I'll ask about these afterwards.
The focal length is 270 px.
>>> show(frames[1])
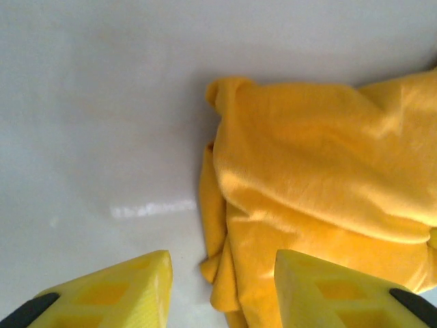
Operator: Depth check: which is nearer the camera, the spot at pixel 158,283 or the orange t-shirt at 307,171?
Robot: spot at pixel 158,283
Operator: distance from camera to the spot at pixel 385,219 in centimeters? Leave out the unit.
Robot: 16.8
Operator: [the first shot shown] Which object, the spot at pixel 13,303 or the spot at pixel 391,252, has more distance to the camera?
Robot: spot at pixel 391,252
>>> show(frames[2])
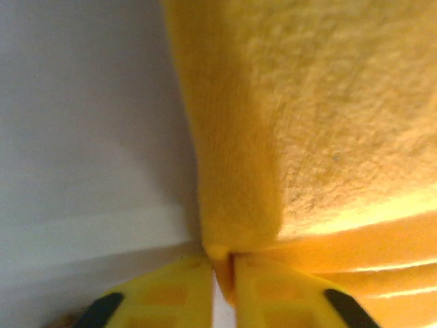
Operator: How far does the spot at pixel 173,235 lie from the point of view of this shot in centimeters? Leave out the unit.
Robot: 8.0
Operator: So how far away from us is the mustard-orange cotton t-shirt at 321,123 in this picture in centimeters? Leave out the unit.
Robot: 7.5
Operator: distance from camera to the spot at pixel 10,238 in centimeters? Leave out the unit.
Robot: 6.3
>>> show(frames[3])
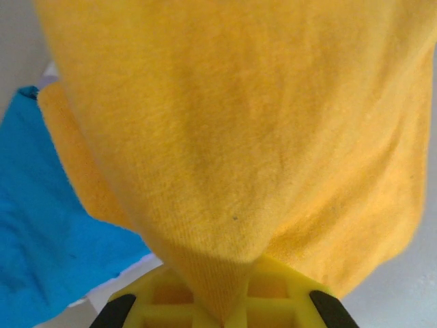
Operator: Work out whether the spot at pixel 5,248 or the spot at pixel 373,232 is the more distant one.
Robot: spot at pixel 5,248
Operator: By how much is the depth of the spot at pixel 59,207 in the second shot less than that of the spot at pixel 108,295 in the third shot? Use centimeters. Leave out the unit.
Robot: 35.6
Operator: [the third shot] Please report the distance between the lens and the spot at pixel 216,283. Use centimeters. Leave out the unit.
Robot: 6.6
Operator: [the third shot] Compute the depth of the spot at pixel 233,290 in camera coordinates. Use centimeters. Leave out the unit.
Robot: 6.4
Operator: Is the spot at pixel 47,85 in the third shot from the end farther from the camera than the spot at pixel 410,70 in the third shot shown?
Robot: No.
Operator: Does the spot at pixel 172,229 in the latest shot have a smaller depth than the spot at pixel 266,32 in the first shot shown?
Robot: Yes.
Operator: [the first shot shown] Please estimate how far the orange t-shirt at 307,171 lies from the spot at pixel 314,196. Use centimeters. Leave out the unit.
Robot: 1.5
